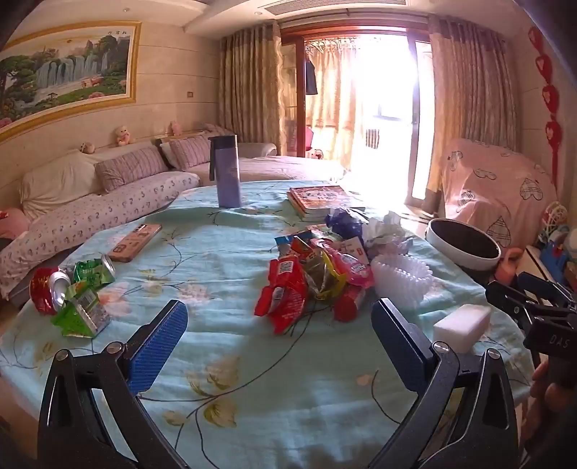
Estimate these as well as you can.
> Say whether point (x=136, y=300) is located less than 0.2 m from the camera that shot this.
no
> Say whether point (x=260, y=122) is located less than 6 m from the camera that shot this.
yes
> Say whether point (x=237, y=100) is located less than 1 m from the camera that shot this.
no
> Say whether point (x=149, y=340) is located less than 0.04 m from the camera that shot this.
no
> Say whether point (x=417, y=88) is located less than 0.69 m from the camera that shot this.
no
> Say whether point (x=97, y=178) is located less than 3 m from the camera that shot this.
yes
